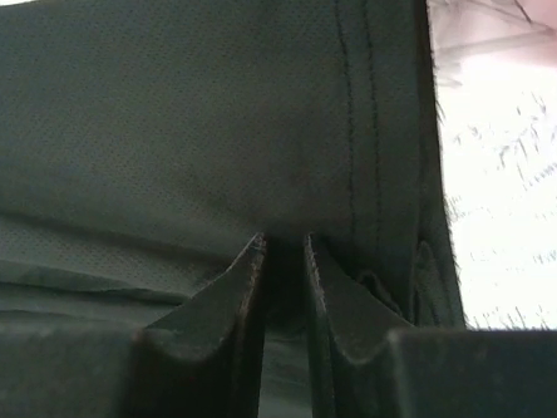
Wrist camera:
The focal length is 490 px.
**Depth of the point at x=287, y=15 from the viewer?**
132 millimetres

**i need the depth for the point at x=477, y=222**
143 millimetres

**how far is the point at x=555, y=82 from the point at x=282, y=281 in real life**
100 millimetres

**Distance of the point at x=555, y=82 from the lens?**
124 millimetres

**What's the distance to the point at x=354, y=379 from the camera position?**
48 millimetres

